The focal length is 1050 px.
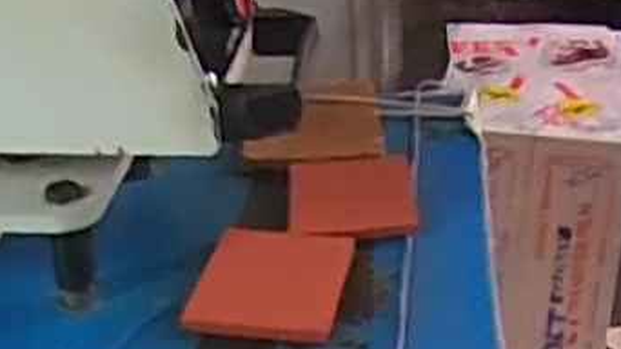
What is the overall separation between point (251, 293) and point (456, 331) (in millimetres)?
110

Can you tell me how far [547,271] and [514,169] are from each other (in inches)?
9.39

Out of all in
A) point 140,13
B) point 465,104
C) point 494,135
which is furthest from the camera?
point 494,135

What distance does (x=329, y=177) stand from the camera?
684 mm

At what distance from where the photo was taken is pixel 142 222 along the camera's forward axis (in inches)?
24.41

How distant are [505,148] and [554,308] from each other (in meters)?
0.37

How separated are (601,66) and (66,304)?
147.9 cm

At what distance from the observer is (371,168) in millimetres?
697

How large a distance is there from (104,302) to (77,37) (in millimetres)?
159

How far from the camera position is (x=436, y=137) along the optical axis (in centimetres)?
73.6

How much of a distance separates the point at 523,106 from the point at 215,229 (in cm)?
117.8

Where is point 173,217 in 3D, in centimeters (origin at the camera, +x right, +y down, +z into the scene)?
(-8.1, 2.5, 63.1)

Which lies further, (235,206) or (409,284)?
(235,206)

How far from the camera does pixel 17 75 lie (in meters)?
0.52

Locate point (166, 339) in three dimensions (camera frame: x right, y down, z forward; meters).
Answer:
(-0.075, 0.086, 0.552)

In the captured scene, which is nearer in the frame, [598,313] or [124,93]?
[124,93]

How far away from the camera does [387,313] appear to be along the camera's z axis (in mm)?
558

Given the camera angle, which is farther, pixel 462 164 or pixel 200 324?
pixel 462 164

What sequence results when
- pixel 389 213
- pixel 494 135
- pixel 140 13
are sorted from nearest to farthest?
1. pixel 140 13
2. pixel 389 213
3. pixel 494 135

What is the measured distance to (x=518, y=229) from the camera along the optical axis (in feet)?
5.68

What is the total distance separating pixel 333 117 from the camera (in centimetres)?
75.5

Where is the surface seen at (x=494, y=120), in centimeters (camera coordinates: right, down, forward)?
(29.3, -8.5, 166.1)

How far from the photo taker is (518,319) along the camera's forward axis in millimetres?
1829
